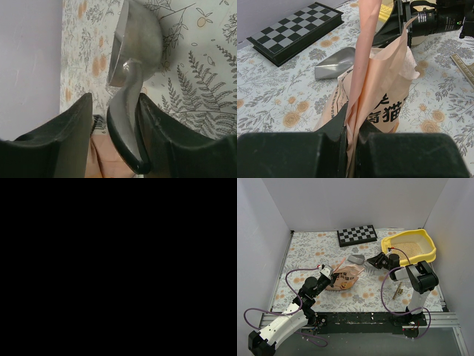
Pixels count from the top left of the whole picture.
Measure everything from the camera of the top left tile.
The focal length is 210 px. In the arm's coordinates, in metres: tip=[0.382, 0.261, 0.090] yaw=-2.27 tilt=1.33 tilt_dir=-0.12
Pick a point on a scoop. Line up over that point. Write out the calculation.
Scoop: at (134, 41)
Going straight down, the gripper lands at: (196, 96)
Error right in the image ~ -0.023 m
Error up in the image ~ 0.047 m
Image right, in the arm's axes = (cos(yaw), sin(yaw)) = (cos(-2.27), sin(-2.27)) = (-0.644, -0.765)
Image up, in the arm's axes = (-sin(yaw), cos(yaw)) = (0.765, -0.644)
Move = error right * image right + error up * image up = -0.023 * (-0.644, -0.765) + 0.047 * (0.765, -0.644) = (0.051, -0.013) m
Goal = tip + move = (0.382, 0.261) + (0.051, -0.013) = (0.433, 0.248) m
Length of the move = sqrt(0.051**2 + (-0.013)**2) = 0.053 m
Lined up before the move (within 0.02 m)? 0.053 >= 0.02, so no
